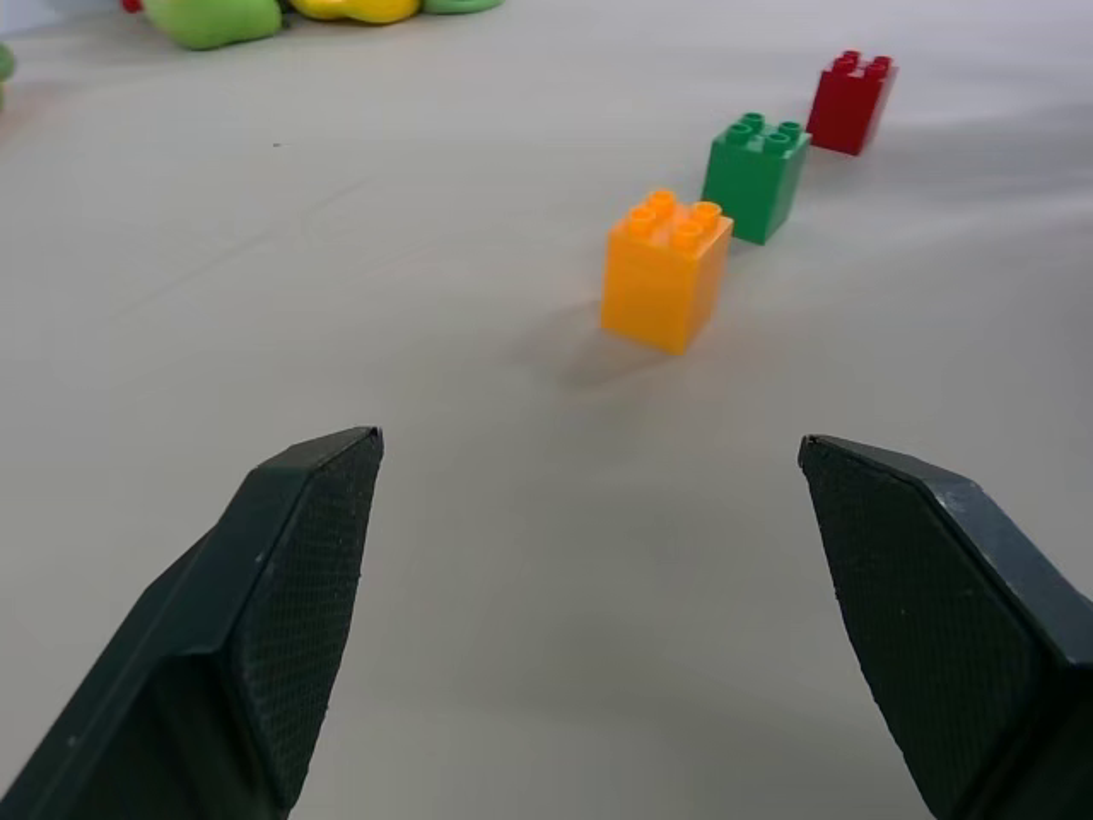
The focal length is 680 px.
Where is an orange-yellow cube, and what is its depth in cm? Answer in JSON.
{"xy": [670, 248], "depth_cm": 20.7}
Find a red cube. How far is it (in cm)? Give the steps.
Position in the image: (856, 86)
Edges: (816, 91), (882, 110)
Size in pixels = √((882 - 816)² + (110 - 91)²) = 69 px
Physical size ≈ 3.4 cm
Distance from the camera = focal length · physical size / size in pixels = 680 · 3.4 / 69 = 33.5 cm
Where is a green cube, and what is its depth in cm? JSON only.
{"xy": [757, 161], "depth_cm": 26.4}
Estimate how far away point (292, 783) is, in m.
0.067
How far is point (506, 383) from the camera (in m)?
0.218
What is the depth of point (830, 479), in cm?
9.4
